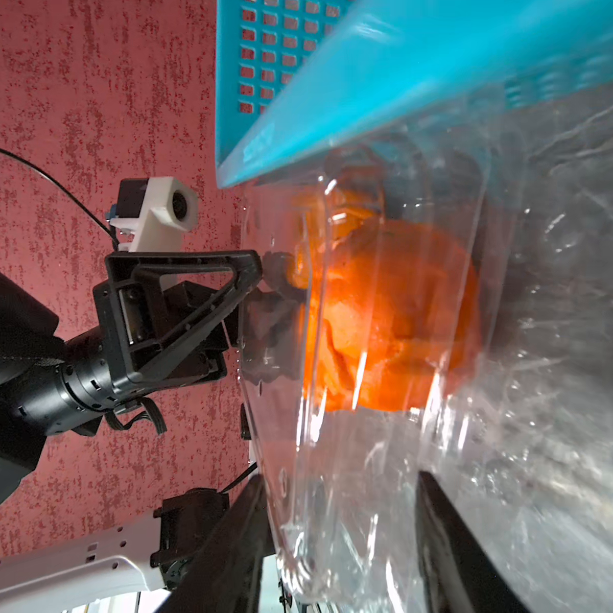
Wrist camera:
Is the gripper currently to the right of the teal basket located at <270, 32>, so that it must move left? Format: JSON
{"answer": true}
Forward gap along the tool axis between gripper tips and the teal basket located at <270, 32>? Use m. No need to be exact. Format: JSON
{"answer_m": 0.23}
